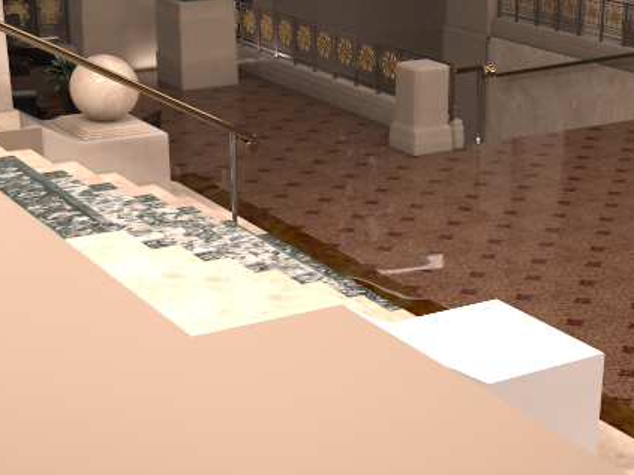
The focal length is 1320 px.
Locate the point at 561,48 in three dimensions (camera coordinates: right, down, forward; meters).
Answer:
(3.25, -2.49, 17.64)

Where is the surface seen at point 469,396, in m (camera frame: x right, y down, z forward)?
(0.61, 0.63, 5.18)

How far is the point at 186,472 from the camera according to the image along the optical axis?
4604mm

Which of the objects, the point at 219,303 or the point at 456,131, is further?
the point at 456,131

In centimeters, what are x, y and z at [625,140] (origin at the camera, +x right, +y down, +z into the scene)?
(309, -98, 1319)

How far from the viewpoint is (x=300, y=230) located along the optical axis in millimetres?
10413

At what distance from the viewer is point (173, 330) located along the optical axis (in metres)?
5.87

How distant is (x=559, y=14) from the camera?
18.5 meters

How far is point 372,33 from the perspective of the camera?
2662 centimetres

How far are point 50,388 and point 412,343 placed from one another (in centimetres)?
158

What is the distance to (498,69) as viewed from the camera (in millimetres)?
18851

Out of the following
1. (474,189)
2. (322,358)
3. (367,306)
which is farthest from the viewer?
(474,189)

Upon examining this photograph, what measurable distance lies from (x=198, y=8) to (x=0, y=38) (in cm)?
615

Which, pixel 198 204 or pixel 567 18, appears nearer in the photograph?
pixel 198 204

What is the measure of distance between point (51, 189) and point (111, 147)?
183 centimetres

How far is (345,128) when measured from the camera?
13640mm

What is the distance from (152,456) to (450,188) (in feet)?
23.4

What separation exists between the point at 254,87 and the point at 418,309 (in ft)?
23.6

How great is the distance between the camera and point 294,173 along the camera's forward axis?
472 inches

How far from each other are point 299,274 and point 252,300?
1490 mm

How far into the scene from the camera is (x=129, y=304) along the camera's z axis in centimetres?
617

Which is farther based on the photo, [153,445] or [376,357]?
[376,357]

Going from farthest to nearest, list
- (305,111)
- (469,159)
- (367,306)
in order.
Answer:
(305,111), (469,159), (367,306)
